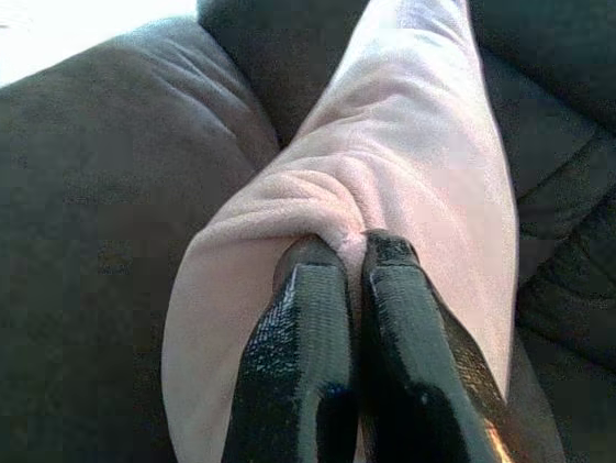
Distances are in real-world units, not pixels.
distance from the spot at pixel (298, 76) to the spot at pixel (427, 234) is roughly 452mm
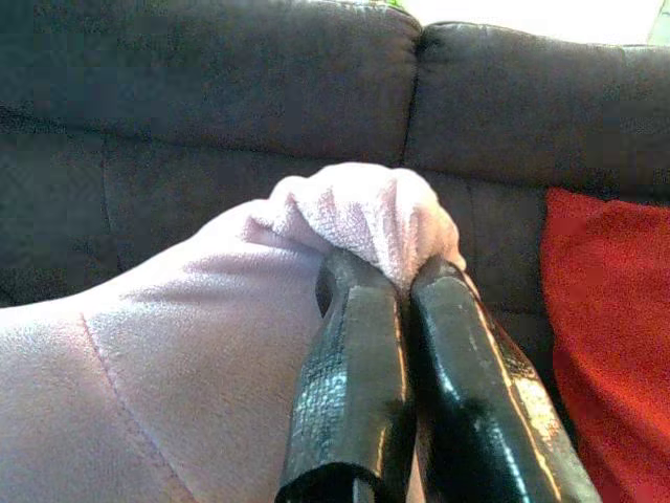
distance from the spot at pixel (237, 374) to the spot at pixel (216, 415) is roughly 10mm
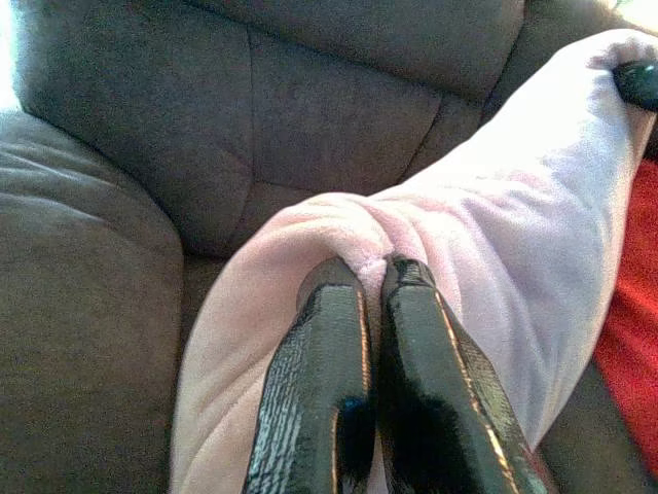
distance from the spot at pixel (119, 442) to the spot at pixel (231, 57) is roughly 430mm
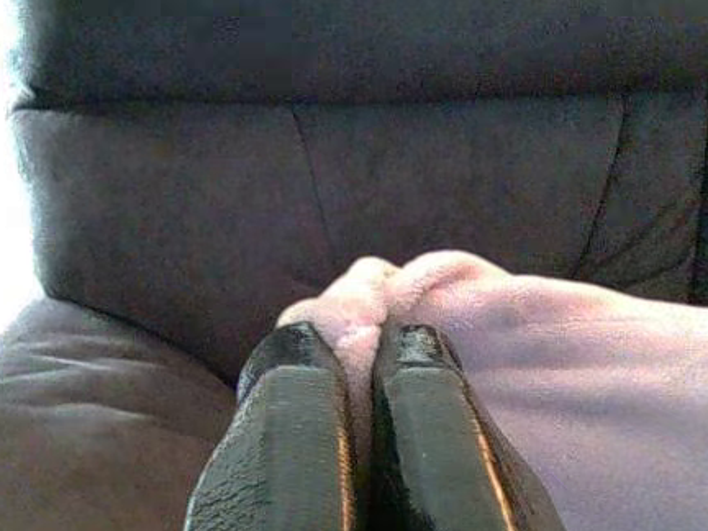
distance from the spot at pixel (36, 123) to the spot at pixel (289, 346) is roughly 574mm
